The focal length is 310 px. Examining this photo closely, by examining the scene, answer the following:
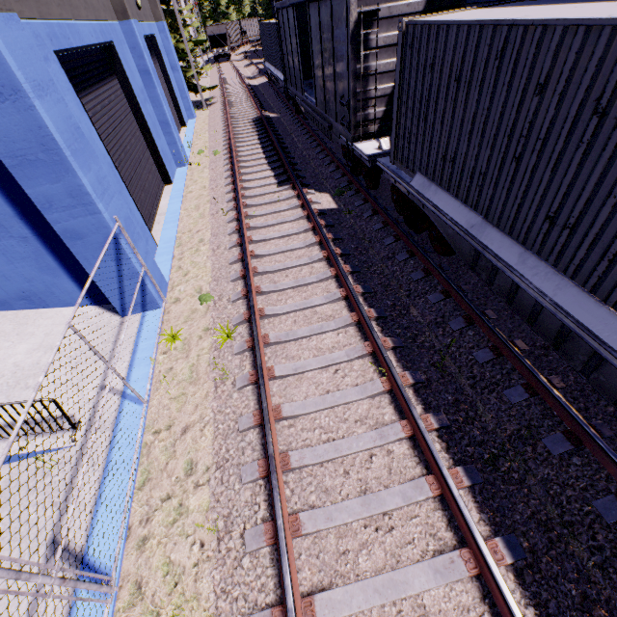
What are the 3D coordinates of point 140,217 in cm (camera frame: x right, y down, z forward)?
(-463, -251, 849)

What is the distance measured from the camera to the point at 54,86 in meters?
4.93

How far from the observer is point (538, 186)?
396cm

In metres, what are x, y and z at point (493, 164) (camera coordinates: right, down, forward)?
(2.78, -2.17, 4.64)

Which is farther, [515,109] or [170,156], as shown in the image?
[170,156]

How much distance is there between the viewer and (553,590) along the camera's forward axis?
3172 millimetres

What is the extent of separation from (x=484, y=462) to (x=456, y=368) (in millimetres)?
1528

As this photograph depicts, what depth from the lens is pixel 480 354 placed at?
525 centimetres

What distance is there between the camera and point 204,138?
17.7 meters

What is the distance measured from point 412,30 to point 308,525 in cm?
825

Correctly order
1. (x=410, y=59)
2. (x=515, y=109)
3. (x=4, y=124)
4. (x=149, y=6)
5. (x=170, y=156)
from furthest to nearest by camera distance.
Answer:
(x=149, y=6), (x=170, y=156), (x=410, y=59), (x=4, y=124), (x=515, y=109)

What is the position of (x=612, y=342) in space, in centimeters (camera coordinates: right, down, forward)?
(330, 37, 335)

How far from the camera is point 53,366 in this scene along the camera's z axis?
6.00 m

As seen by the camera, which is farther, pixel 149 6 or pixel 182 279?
pixel 149 6

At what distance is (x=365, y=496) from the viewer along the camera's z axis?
3916 mm

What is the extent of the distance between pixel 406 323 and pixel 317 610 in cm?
439

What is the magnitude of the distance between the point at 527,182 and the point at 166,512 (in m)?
6.57

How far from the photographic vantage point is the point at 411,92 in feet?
20.6

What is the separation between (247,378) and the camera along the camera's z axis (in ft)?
17.5

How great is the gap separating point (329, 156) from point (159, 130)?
717 centimetres

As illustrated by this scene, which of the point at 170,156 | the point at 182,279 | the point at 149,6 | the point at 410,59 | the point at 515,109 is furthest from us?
the point at 149,6

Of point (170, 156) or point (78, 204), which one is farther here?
point (170, 156)

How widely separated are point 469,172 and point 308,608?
248 inches
